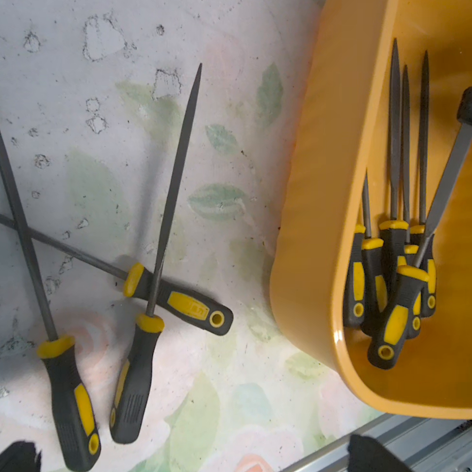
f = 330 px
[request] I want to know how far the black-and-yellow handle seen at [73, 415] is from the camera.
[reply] Roughly 14.4 centimeters.
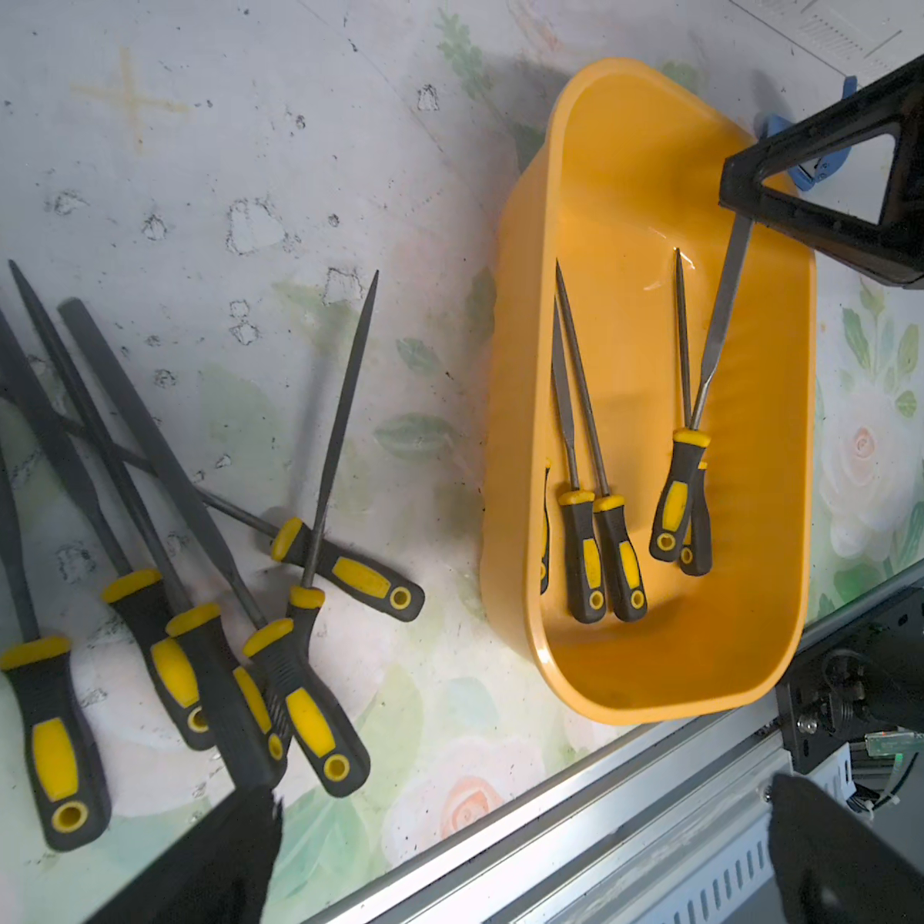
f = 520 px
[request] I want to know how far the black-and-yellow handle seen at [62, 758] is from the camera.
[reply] Roughly 15.5 centimeters.
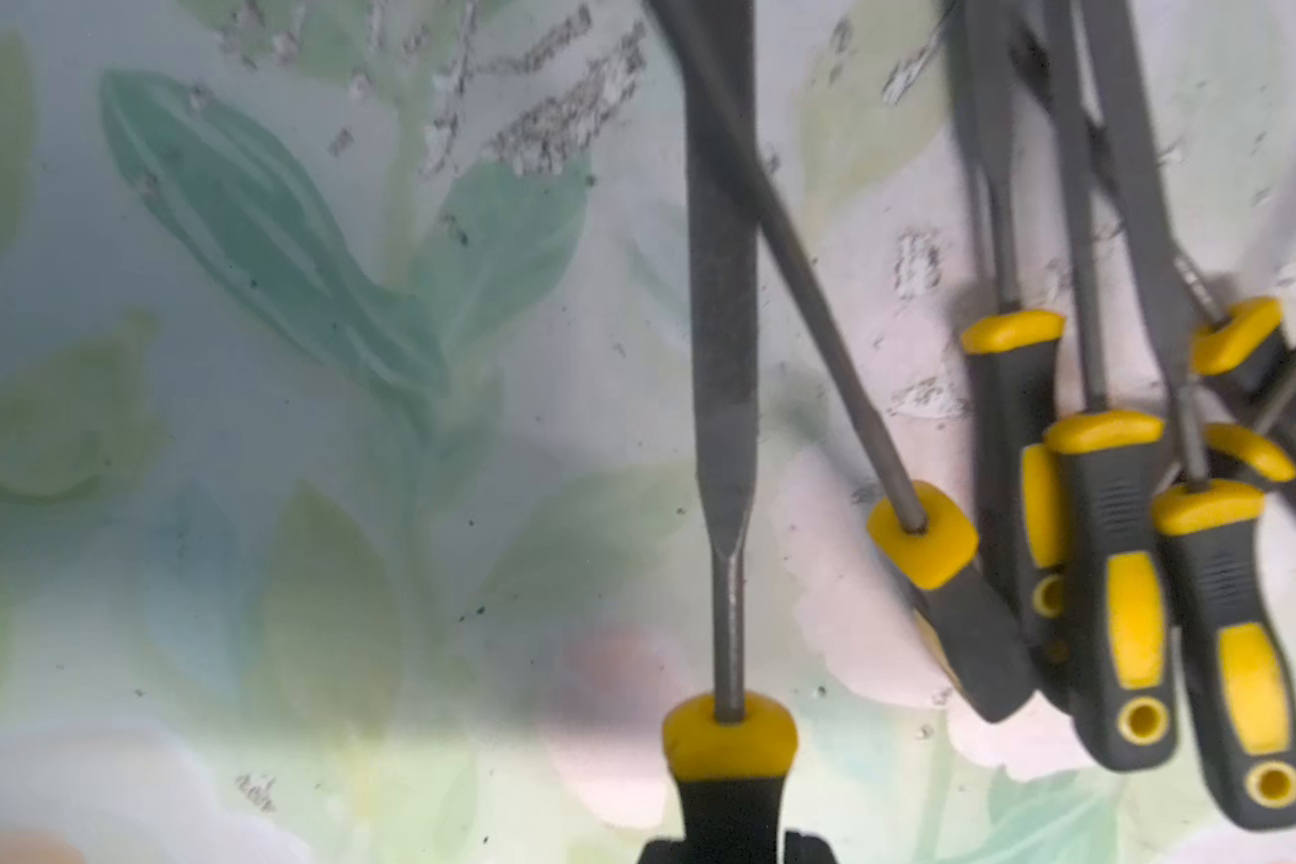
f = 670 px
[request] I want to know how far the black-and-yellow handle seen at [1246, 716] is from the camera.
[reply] Roughly 11.6 centimeters.
